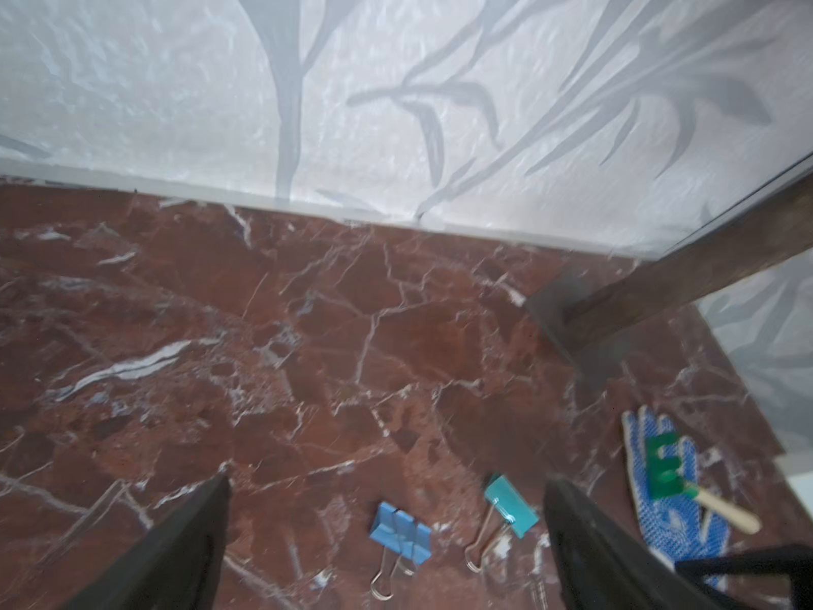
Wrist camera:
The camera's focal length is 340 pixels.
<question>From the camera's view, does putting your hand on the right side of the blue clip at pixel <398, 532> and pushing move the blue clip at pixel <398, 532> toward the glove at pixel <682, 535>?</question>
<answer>no</answer>
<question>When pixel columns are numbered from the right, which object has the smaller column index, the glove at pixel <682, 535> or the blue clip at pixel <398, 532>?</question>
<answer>the glove</answer>
